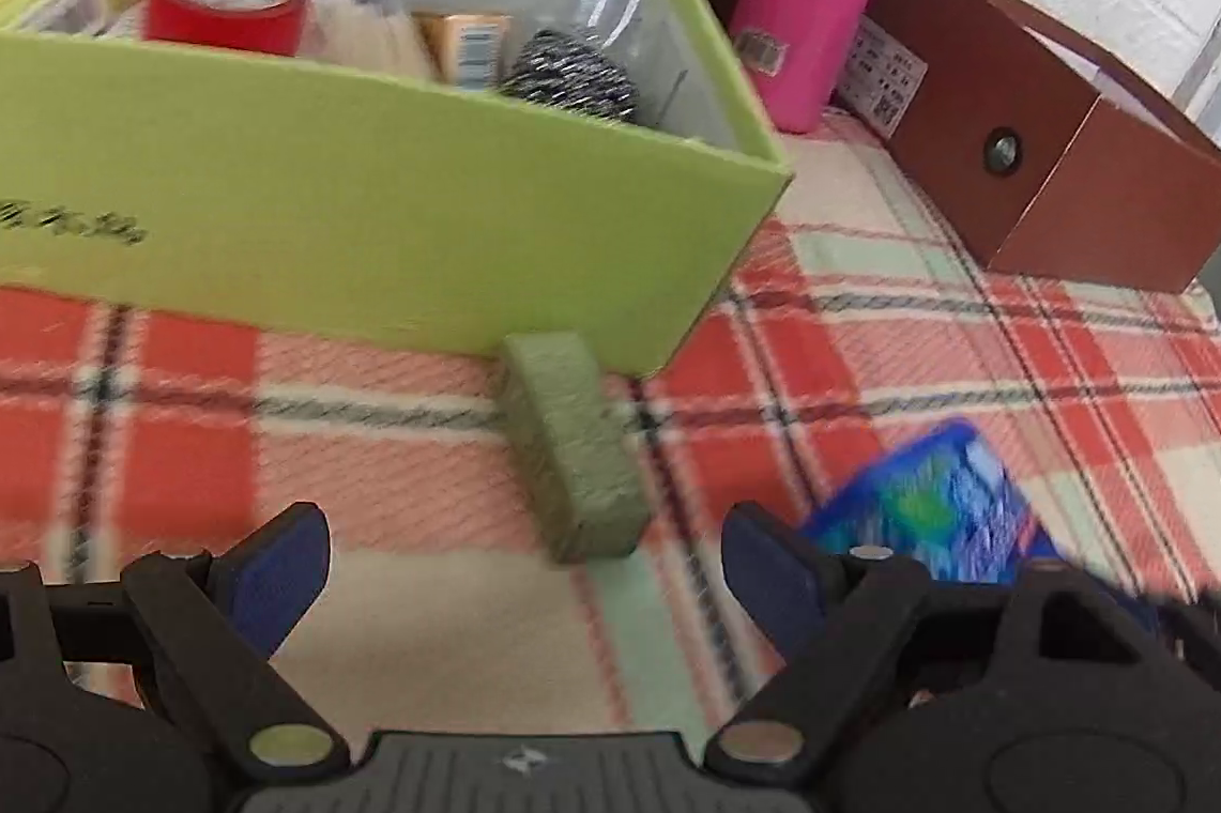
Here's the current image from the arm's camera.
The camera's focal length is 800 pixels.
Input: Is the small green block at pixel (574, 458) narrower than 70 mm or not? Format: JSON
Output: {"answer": true}
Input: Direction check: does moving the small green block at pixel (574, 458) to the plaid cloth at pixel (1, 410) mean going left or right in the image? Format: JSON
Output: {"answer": "left"}
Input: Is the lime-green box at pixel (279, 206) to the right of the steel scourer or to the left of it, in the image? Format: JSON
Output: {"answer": "left"}
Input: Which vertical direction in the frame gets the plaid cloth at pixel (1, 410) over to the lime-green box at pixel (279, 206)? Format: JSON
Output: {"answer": "up"}
